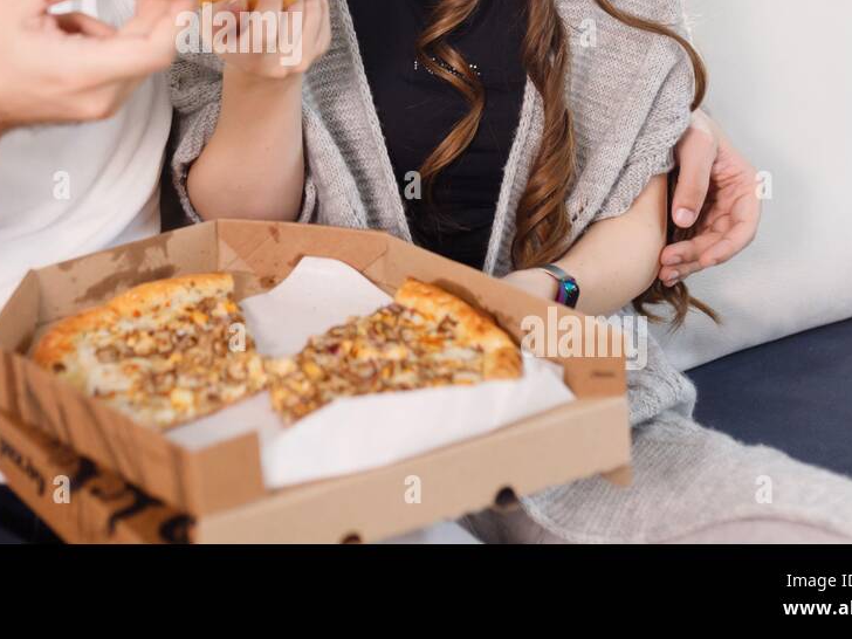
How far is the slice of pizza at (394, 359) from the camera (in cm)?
123.1
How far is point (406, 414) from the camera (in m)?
1.148
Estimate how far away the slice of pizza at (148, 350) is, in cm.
125.8
